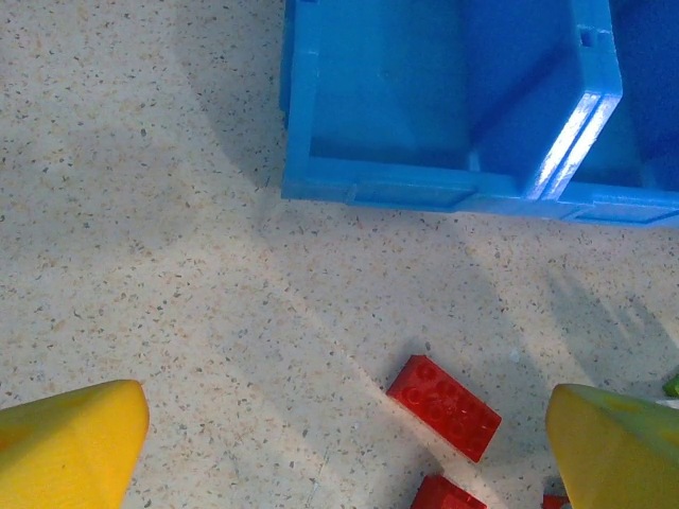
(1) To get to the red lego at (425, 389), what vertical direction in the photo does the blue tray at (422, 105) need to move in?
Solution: down
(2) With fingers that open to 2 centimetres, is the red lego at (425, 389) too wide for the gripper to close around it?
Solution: Yes
